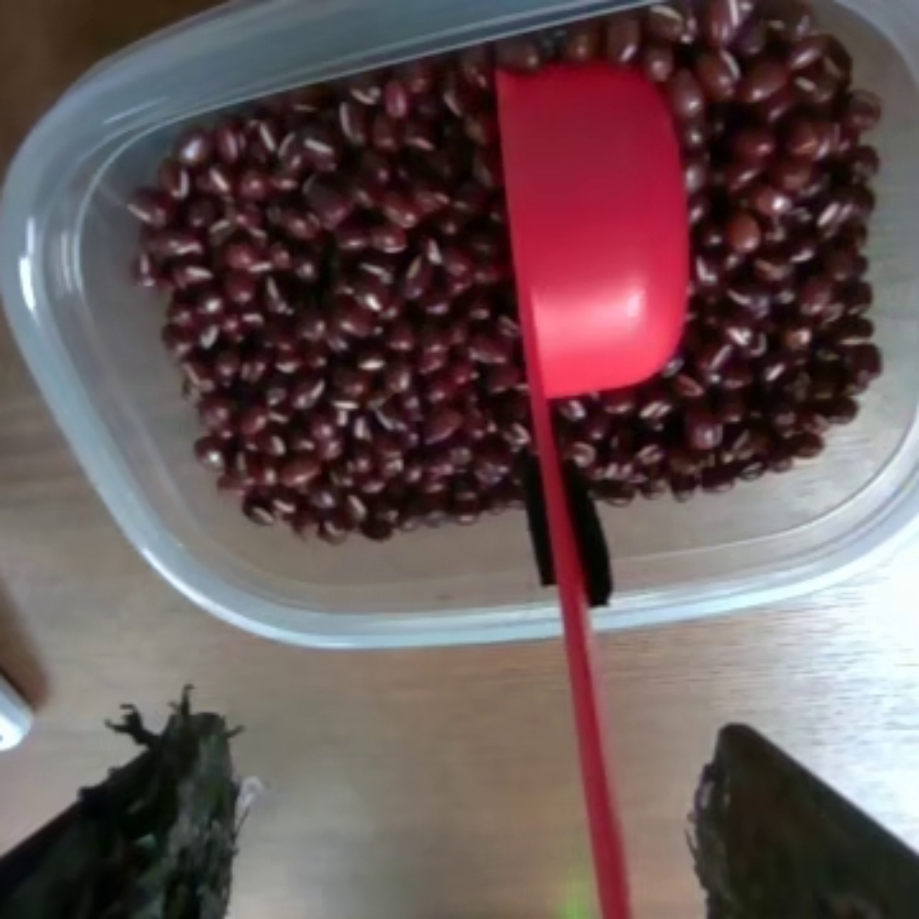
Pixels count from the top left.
Q: Should the robot move its gripper left or right to line up with the orange-red plastic scoop at pixel (590, 139)?
A: right
Q: Does a forward translation of 0.031 metres leave the gripper's fingertips short of the point level with the orange-red plastic scoop at pixel (590, 139)? (yes/no)
A: yes
Q: Considering only down and up in the image, which one backs the gripper off from the orange-red plastic scoop at pixel (590, 139)?
A: down
